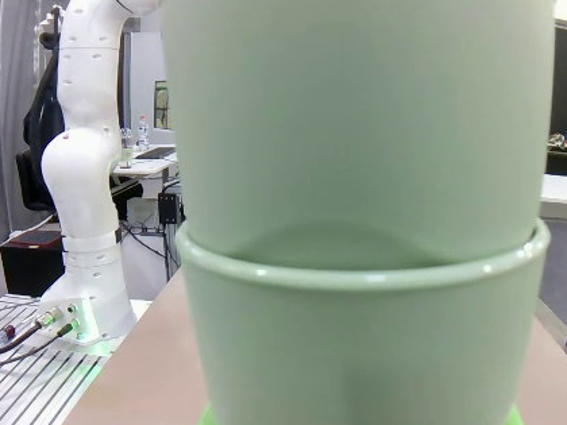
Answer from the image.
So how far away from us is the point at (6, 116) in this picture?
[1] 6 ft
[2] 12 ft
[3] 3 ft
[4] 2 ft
2
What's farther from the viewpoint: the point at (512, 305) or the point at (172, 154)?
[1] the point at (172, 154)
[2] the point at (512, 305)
1
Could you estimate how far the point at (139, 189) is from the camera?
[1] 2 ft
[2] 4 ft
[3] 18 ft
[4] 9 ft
4
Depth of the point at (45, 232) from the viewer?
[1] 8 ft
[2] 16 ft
1
